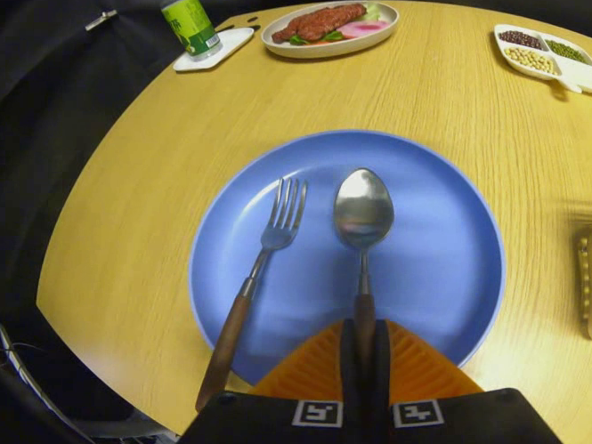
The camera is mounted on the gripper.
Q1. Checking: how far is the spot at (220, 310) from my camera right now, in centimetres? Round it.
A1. 20 cm

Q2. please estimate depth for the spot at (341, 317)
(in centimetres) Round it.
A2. 18 cm

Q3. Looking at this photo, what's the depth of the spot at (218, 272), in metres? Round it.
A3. 0.21 m

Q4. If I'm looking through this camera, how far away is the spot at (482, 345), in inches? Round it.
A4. 5 in

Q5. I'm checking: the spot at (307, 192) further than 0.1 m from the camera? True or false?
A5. true

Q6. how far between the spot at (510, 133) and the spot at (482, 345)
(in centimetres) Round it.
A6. 21 cm

